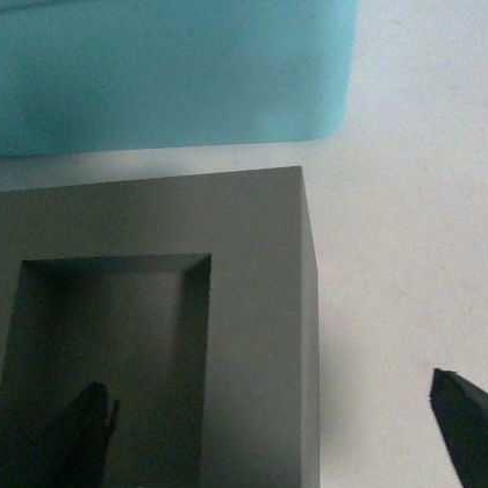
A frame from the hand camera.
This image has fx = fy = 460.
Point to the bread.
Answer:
I don't see any bread in this image.
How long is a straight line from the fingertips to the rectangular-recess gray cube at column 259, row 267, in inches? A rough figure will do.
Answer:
1 inch, roughly.
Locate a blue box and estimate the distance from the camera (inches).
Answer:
column 73, row 80, 7 inches
